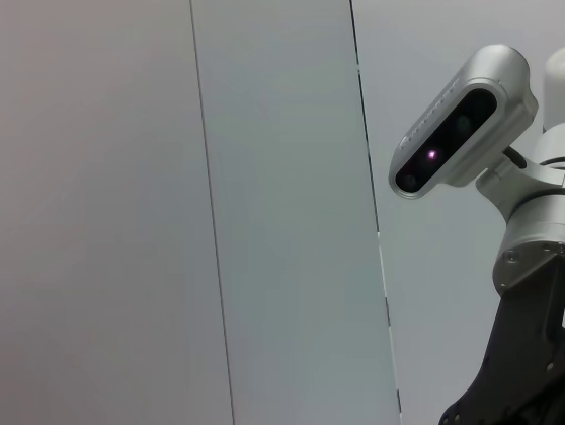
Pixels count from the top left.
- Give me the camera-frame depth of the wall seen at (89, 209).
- Looks like 553 millimeters.
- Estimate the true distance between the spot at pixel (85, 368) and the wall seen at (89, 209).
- About 139 millimeters apart.
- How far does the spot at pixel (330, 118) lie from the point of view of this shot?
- 915 millimeters or so.
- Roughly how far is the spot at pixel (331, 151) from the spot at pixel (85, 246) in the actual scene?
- The distance is about 455 millimeters.
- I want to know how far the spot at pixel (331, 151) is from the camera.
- About 909 millimeters from the camera.
